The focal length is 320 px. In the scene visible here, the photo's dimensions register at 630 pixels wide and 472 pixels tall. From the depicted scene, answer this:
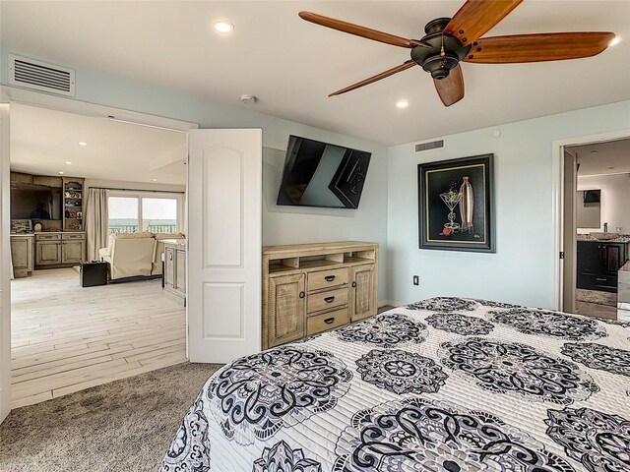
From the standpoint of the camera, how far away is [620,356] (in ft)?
4.31

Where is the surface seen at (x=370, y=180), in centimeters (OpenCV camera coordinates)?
(80, -80, 465)

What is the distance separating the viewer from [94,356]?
3.07m

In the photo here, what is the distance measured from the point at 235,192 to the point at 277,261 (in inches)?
42.6

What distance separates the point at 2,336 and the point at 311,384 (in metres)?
2.20

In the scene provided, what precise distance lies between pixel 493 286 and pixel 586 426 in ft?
11.0

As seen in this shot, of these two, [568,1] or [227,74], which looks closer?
[568,1]

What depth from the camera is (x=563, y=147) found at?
134 inches

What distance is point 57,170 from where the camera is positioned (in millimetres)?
7570

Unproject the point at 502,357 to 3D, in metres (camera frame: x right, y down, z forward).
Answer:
(0.75, 0.49, 1.29)

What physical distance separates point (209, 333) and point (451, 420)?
2.52 meters

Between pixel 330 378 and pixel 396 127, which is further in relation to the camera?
pixel 396 127

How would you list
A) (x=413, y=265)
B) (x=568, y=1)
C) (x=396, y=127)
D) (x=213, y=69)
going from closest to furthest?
(x=568, y=1) < (x=213, y=69) < (x=396, y=127) < (x=413, y=265)

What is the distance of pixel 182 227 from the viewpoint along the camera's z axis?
33.8ft

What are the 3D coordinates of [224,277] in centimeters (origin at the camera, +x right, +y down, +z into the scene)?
(-82, 38, 294)

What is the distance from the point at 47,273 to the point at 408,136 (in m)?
8.43

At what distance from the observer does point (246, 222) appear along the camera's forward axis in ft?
9.66

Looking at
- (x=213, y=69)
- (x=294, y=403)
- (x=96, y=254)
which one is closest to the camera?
(x=294, y=403)

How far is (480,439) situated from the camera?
0.79 m

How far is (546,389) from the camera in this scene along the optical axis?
3.42 feet

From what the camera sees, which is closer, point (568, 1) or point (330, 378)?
point (330, 378)

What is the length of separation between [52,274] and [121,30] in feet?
24.9

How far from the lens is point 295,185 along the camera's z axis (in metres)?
3.61
